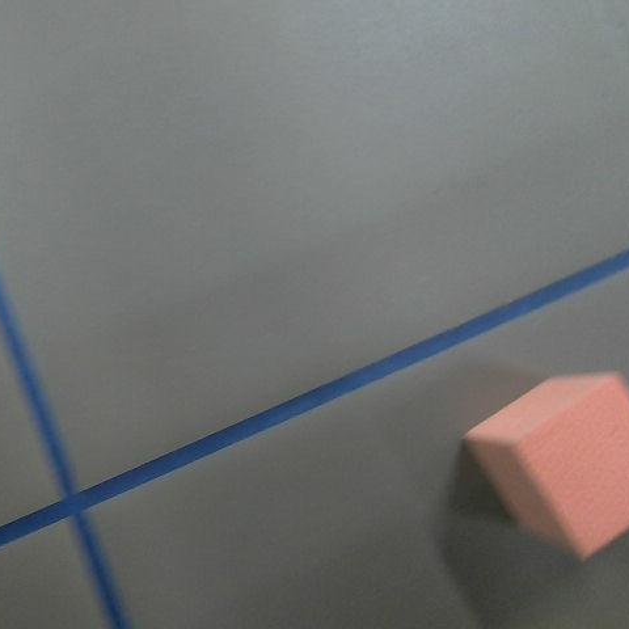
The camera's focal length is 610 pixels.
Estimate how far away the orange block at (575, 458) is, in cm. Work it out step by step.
True span ~ 8.4 cm
Endpoints: (530, 390), (623, 531)
Span in the image = sqrt((623 - 530)**2 + (531 - 390)**2) = 169 px
Distance from the camera = focal length * true span / span in the image = 610 * 8.4 / 169 = 30.3 cm
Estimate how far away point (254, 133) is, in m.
0.361
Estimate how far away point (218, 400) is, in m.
0.346
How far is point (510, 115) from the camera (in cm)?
36.2
